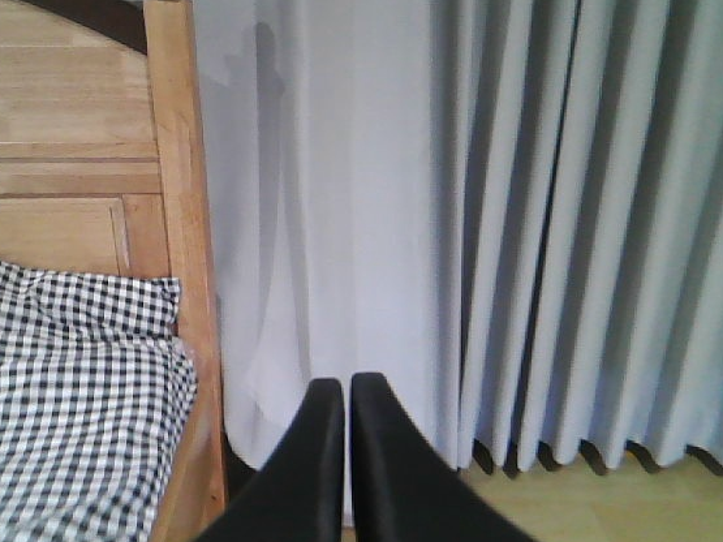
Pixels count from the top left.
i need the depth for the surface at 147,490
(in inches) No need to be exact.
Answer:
30 in
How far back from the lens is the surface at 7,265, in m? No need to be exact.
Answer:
1.02 m
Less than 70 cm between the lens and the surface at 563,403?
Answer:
no
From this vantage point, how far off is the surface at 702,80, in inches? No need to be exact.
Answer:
48 in
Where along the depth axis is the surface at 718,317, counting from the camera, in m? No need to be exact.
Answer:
1.40 m
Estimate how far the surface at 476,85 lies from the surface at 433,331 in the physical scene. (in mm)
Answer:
496 mm
